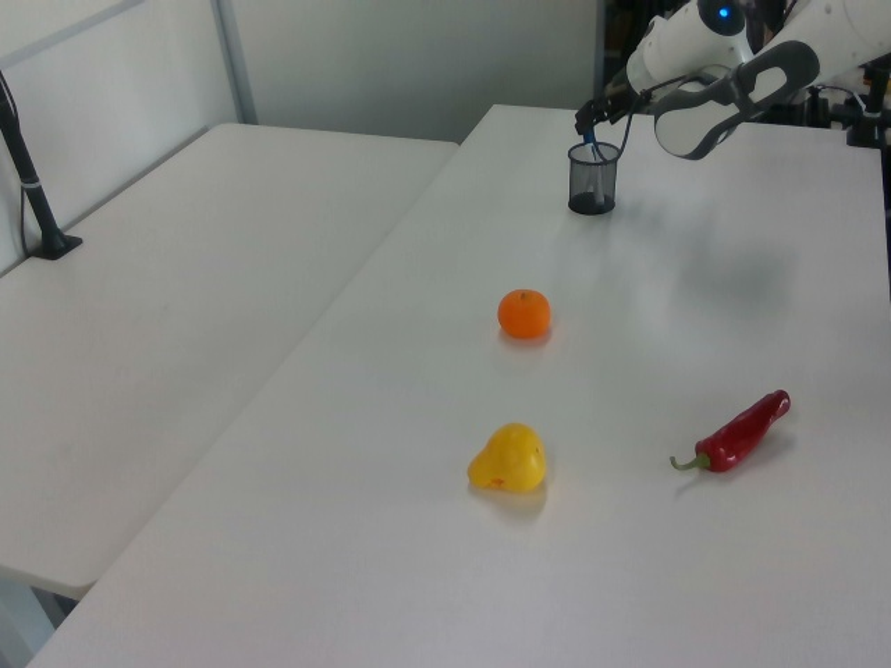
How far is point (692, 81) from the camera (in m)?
1.17
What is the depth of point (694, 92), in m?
1.14
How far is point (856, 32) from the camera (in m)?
0.96
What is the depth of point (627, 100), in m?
1.32
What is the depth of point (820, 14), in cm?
98.4
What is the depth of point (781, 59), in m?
1.01
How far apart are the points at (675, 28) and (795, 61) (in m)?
0.21
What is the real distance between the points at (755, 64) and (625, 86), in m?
0.29
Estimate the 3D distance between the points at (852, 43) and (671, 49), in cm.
26.8
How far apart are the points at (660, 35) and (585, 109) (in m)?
0.19
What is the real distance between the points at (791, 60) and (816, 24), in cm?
4.6
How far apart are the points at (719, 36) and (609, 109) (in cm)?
25.3
